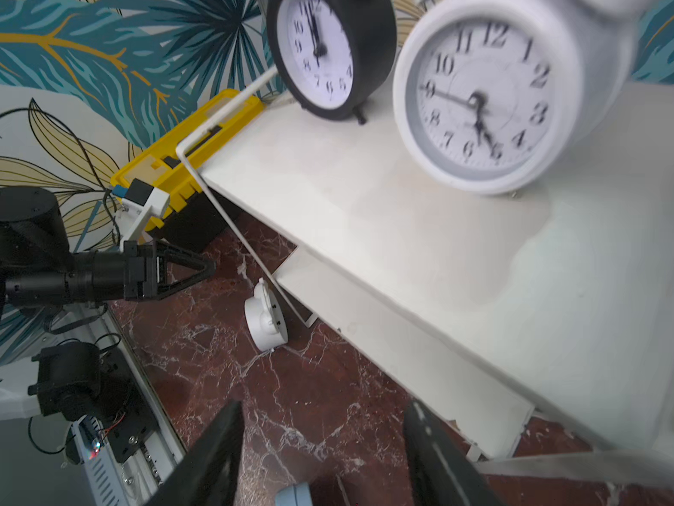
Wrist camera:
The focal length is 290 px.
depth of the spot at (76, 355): 40.8 centimeters
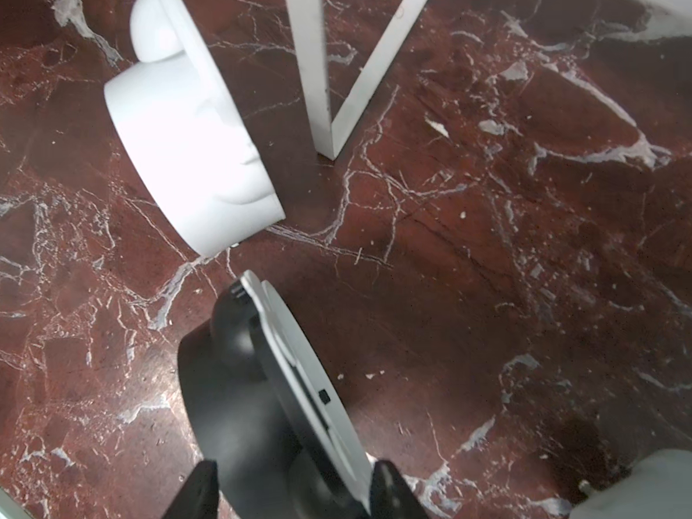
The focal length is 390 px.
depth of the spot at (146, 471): 20.5 centimeters
